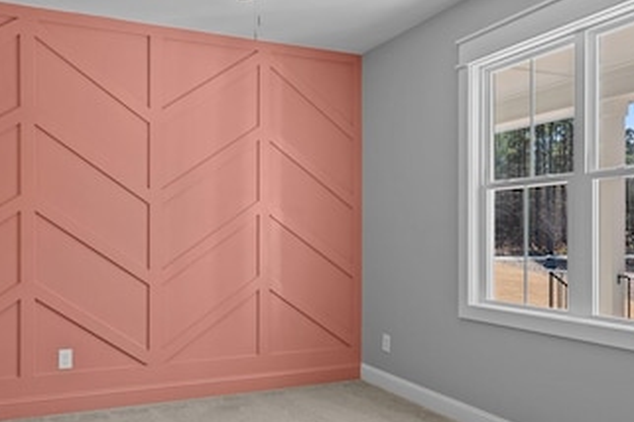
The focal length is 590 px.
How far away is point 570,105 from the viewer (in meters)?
3.45

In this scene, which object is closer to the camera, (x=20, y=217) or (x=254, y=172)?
(x=20, y=217)

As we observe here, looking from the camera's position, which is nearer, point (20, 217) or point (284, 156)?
point (20, 217)

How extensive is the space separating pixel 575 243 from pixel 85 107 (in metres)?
3.10

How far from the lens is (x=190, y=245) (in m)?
4.24

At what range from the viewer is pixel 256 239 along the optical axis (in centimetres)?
453

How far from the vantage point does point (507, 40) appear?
359 cm

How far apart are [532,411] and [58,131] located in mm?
3344

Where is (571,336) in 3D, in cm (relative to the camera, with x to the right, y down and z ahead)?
(128, 64, 317)

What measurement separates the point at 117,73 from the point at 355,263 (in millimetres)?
2380

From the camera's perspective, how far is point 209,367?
4.28 m

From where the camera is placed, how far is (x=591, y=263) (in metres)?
3.17

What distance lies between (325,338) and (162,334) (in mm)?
1358

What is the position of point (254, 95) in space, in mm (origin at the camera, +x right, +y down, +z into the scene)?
(-495, -883, 4550)

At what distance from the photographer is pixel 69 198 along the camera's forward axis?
381 cm

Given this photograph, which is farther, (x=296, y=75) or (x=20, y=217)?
(x=296, y=75)

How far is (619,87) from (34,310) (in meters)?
3.69

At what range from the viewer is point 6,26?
12.0 feet

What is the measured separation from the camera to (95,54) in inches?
155

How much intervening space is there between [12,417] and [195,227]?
5.71 ft

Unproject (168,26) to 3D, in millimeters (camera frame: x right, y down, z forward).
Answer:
(-1079, -1318, 4184)
